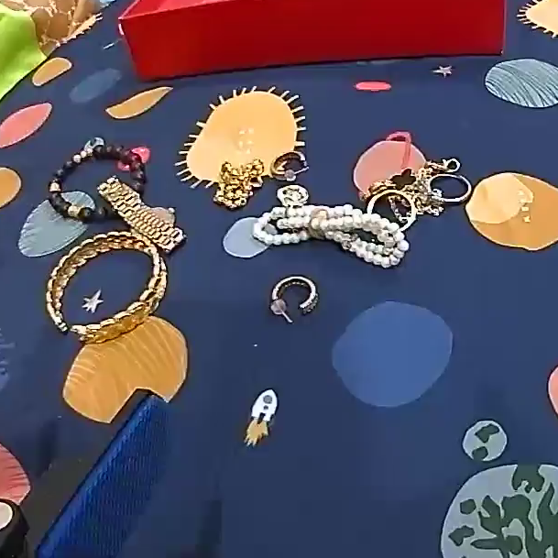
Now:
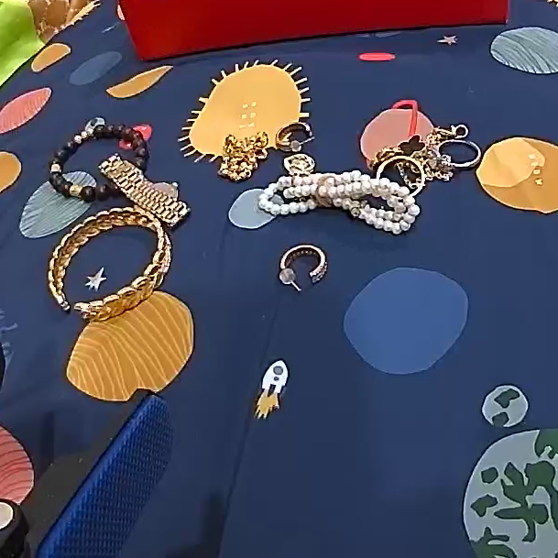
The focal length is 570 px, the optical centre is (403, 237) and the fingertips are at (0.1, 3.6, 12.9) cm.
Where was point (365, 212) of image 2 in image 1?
[356, 245]
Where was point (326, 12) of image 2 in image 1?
[324, 38]
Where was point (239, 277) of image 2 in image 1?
[232, 305]
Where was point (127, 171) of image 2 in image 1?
[125, 194]
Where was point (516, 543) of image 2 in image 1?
out of view
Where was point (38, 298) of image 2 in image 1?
[36, 317]
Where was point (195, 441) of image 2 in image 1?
[187, 464]
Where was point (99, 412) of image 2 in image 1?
[96, 429]
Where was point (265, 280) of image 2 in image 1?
[257, 310]
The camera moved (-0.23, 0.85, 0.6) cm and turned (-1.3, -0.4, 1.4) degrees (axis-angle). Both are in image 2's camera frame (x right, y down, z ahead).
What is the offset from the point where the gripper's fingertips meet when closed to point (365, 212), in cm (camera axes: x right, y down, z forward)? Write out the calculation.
In image 1: (356, 245)
Lens distortion: small
With the camera's turn undone = (356, 245) rotated by (1.3, 0.4, -1.4) degrees = (360, 233)
Shift in y = 233 − 212 = 21 px
Pixels from centre = 233 − 237 = -4 px
Depth = (focal length × move down − pixels from centre × move ahead) ÷ shift = (570 × 0.85 − (-4) × 0.6) ÷ 21 = (484.5 − (-2.4)) ÷ 21 = 486.9 ÷ 21 = 23.2 cm
Right of the camera = (x − centre x) × depth ÷ focal length = (365 − 403) × 23.2 ÷ 570 = -1.5 cm
Down from the camera = (y − centre y) × depth ÷ focal length = (212 − 237) × 23.2 ÷ 570 = -1.0 cm
From the fingertips = (right, down, depth) − fingertips = (-1.5, -1.0, 23.2) − (0.1, 3.6, 12.9) = (-1.6, -4.6, 10.3) cm
If I closed now, would that point be between the fingertips? no
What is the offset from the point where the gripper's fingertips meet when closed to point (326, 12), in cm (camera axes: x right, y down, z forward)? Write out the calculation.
In image 1: (324, 38)
Lens distortion: too large to triangulate
Depth by eye ≈ 31.5 cm
Right of the camera ≈ -4.5 cm
Down from the camera ≈ -13.3 cm
From the fingertips = (right, down, depth) − fingertips = (-4.5, -13.3, 31.5) − (0.1, 3.6, 12.9) = (-4.6, -16.9, 18.6) cm
If I closed now, would that point be between the fingertips? no
